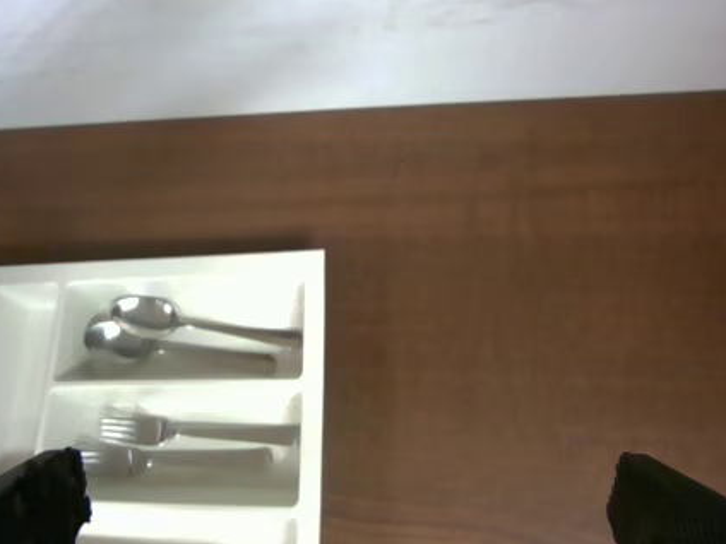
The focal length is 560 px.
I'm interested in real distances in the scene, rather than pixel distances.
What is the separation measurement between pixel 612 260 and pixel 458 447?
0.721 feet

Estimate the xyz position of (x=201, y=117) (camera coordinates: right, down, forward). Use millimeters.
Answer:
(-185, -177, 630)

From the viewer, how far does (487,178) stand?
0.56 m

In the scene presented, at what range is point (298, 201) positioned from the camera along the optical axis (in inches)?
22.74

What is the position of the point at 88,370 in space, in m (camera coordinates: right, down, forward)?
(-0.264, 0.095, 0.521)

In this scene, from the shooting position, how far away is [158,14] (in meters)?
0.49

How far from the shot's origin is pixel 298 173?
23.14 inches

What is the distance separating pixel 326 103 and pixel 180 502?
16.52 inches

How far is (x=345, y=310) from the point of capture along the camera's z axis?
0.53 metres

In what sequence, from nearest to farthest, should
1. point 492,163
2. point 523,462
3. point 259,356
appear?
point 523,462, point 259,356, point 492,163

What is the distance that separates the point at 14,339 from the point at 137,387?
16.2cm

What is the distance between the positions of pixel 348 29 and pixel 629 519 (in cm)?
48.8

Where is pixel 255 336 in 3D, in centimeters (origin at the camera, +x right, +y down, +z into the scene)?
(-10.2, 6.1, 52.8)

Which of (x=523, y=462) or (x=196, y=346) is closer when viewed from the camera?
(x=523, y=462)

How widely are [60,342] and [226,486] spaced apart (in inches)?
8.23

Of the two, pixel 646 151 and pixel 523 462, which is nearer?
pixel 523 462

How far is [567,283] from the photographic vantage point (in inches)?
20.17

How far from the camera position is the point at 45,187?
0.63m

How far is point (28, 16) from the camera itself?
1.618 feet

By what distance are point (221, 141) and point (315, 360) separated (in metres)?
0.29

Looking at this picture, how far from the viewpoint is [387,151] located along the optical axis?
1.910ft

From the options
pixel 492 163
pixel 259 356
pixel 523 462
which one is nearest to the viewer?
pixel 523 462

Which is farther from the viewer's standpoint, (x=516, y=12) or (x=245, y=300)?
(x=245, y=300)
